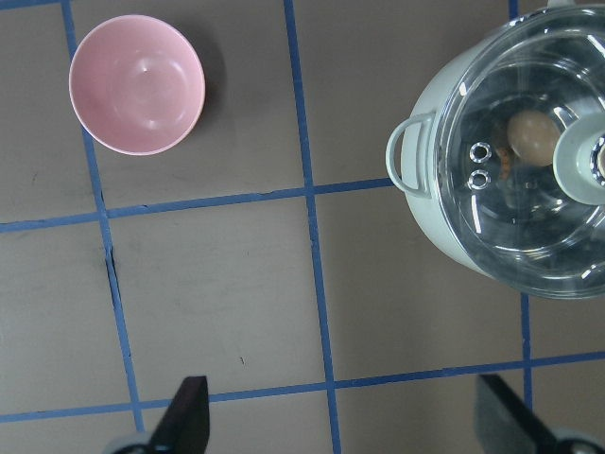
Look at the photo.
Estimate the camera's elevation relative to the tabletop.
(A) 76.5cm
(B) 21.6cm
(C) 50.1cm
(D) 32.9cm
C
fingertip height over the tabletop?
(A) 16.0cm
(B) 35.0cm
B
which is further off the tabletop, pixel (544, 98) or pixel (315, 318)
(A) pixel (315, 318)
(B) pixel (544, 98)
B
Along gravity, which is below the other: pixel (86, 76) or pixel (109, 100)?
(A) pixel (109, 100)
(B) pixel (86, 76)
A
